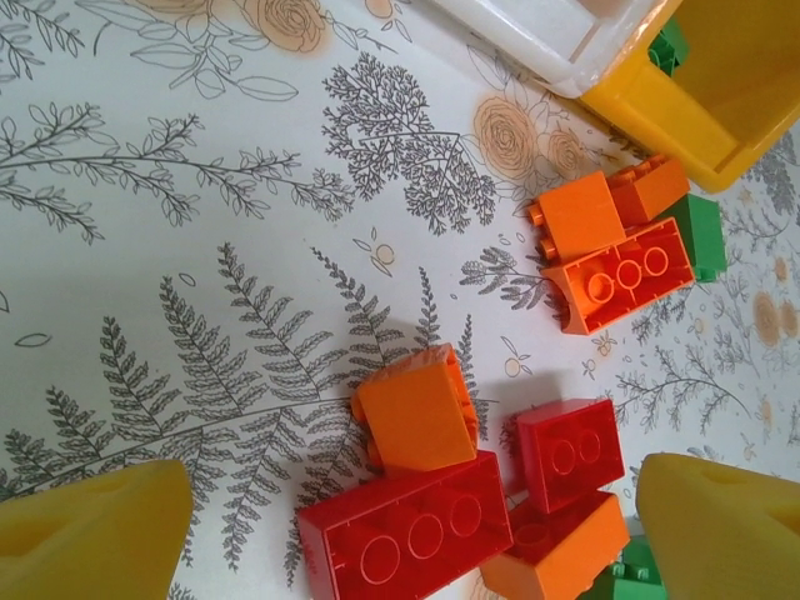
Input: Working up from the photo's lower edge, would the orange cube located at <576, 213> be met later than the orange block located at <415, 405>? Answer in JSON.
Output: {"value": "yes"}
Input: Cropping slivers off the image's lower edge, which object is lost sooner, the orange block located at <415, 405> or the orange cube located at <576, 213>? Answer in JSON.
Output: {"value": "the orange block"}
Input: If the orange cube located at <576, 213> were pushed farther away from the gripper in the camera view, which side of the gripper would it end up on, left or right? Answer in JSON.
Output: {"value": "right"}
